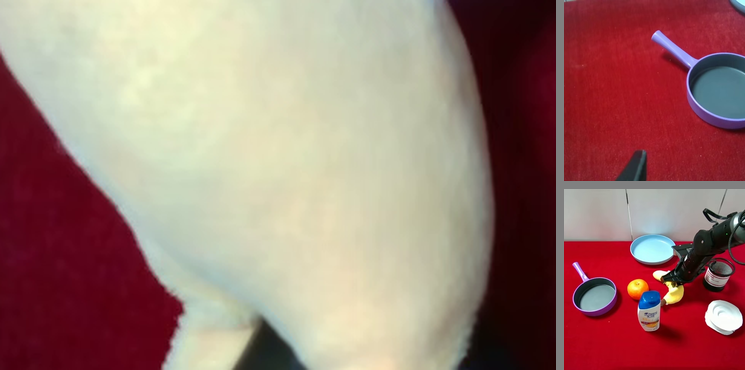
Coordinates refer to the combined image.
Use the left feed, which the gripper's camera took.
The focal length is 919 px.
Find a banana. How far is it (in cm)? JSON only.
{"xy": [229, 67], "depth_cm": 8.8}
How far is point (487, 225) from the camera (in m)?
0.098
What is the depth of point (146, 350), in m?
0.137
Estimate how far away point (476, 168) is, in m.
0.096
